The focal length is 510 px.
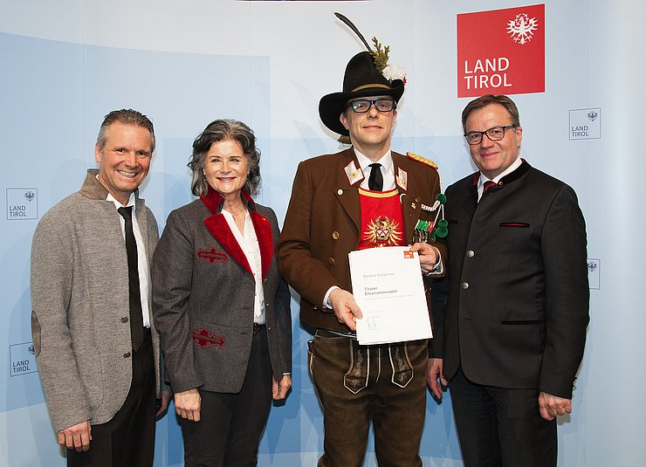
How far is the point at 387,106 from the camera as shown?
237 cm

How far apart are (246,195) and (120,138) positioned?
0.65 meters

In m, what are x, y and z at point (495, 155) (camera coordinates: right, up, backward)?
(0.80, 0.36, -2.33)

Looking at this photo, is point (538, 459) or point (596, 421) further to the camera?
point (596, 421)

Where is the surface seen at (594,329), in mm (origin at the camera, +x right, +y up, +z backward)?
(1636, -578, -3043)

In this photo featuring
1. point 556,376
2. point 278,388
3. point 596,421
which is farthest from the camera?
point 596,421

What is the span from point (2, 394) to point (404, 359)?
2.20 metres

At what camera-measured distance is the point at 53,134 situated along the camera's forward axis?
2.88 metres

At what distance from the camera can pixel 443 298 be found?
259cm

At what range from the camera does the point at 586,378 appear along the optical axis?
3.06 m

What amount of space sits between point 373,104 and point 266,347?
4.16 ft

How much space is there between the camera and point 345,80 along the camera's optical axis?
2465mm

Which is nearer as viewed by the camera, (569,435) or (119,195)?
(119,195)

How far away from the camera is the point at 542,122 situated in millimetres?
3104

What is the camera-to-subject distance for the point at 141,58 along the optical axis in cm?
311

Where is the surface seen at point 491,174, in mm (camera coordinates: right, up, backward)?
(796, 281, -2396)

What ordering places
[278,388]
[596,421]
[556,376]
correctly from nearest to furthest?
[556,376] → [278,388] → [596,421]

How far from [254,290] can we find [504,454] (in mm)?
1348

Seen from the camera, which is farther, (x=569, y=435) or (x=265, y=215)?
(x=569, y=435)

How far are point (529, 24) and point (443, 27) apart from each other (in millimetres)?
510

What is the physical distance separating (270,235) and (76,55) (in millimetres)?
1623

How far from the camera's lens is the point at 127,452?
7.41 ft

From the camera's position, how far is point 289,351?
259 centimetres
